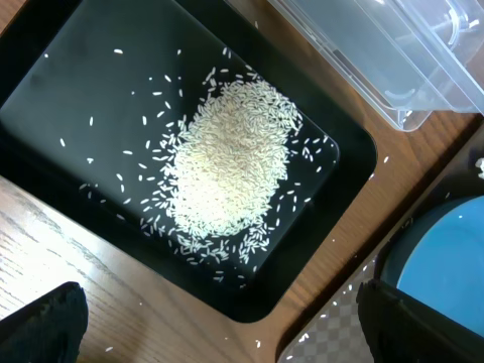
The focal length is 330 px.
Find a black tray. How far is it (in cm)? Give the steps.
Location: (52, 79)
Opposite edges: (10, 25), (333, 226)
Size in the image = √((333 − 10)² + (226 − 25)²) = 380 px
True size ≈ 27.7 cm
Distance = focal length × true size / size in the image = 330 × 27.7 / 380 = 24.1 cm
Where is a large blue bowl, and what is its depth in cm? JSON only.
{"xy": [470, 271], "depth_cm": 34.8}
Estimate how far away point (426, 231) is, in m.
0.290
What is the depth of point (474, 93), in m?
0.211
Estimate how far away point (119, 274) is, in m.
0.279
